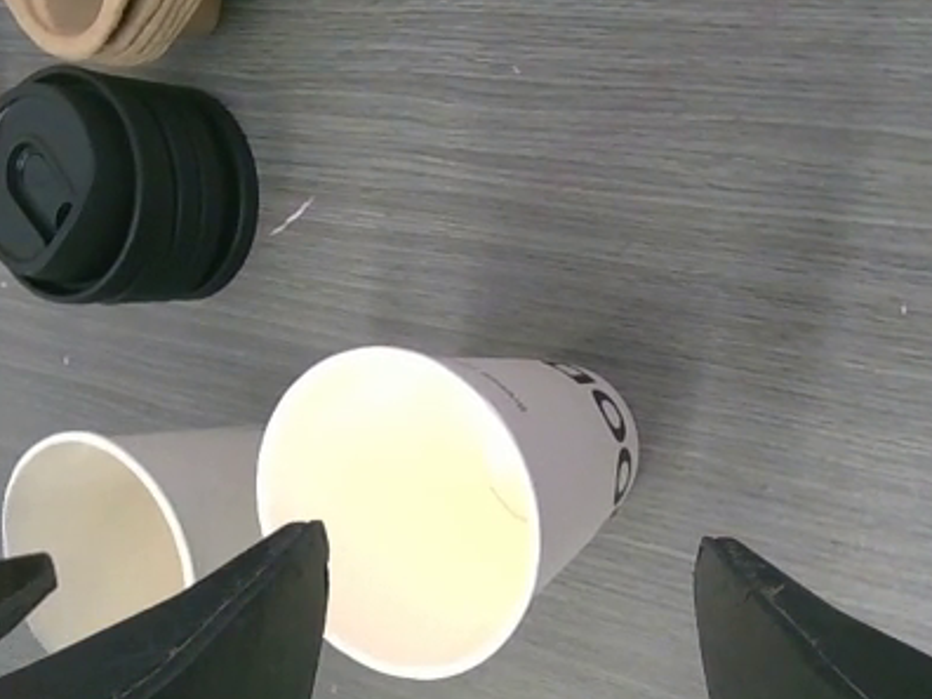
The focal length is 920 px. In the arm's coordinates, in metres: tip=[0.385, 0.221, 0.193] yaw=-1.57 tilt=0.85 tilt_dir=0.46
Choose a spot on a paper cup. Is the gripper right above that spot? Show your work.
Paper cup: pixel (460, 478)
Going straight down, the gripper lands at: (758, 440)
Gap right in the picture ≈ -0.072 m
Gap up in the picture ≈ -0.008 m
Picture right, in the arm's axes = (cos(yaw), sin(yaw)) = (cos(-1.57), sin(-1.57)) = (0.001, -1.000)
Picture up, in the arm's axes = (-sin(yaw), cos(yaw)) = (1.000, 0.001)
Move = gap right · picture right + gap up · picture up = -0.072 · (0.001, -1.000) + (-0.008) · (1.000, 0.001) = (-0.008, 0.072) m
Target = tip + move = (0.385, 0.221) + (-0.008, 0.072) = (0.377, 0.293) m
Length of the move = √((-0.008)² + 0.072²) = 0.072 m
Lined up (within 0.02 m)? 0.072 ≥ 0.02, so no
